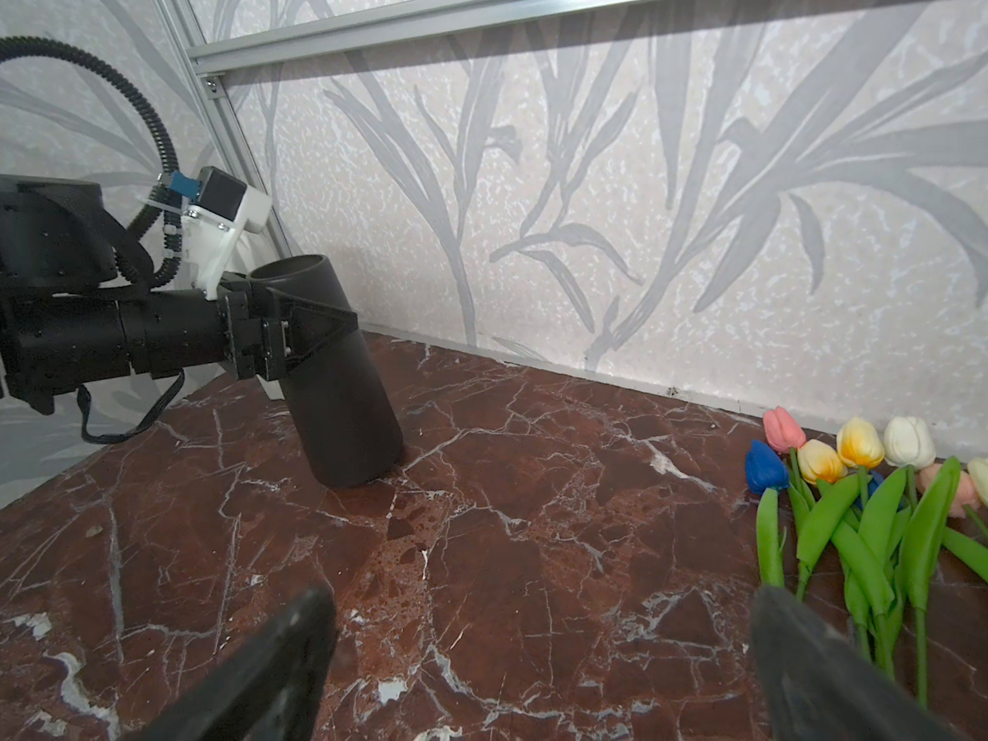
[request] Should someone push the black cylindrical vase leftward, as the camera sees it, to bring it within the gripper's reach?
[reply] no
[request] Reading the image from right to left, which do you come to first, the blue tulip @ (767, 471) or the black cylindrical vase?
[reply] the blue tulip
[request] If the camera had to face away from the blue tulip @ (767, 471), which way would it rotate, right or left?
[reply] left
